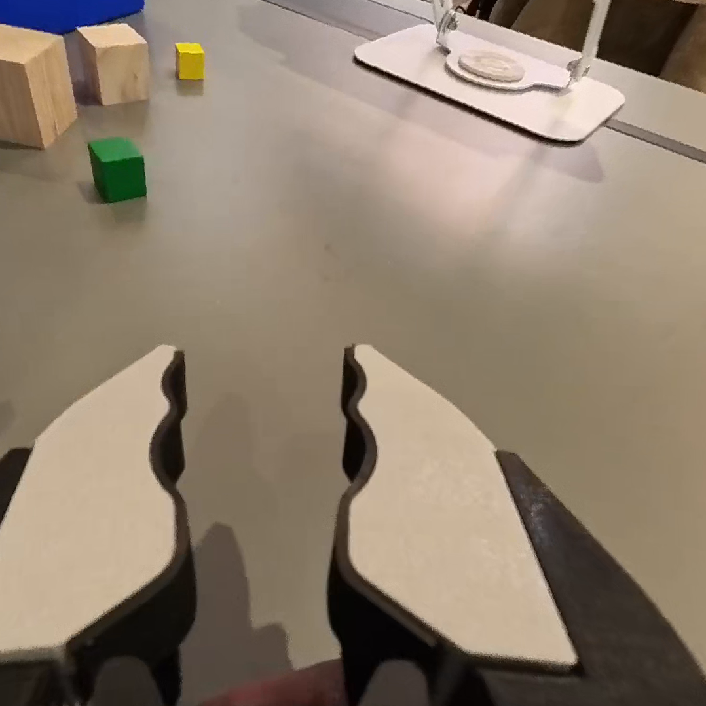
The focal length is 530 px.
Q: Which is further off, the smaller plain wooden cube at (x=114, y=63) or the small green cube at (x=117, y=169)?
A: The smaller plain wooden cube
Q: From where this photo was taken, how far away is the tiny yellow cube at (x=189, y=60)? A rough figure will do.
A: About 42 cm
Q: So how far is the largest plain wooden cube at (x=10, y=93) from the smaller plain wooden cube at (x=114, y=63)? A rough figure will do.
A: About 9 cm
